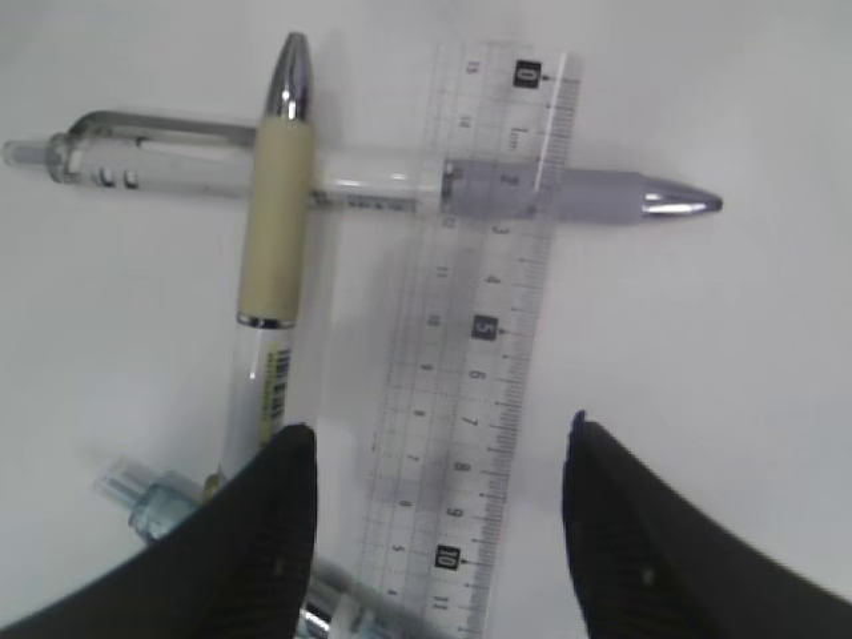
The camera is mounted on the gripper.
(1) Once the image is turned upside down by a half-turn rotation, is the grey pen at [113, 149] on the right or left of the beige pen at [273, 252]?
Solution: right
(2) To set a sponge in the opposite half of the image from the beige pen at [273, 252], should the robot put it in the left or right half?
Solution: right
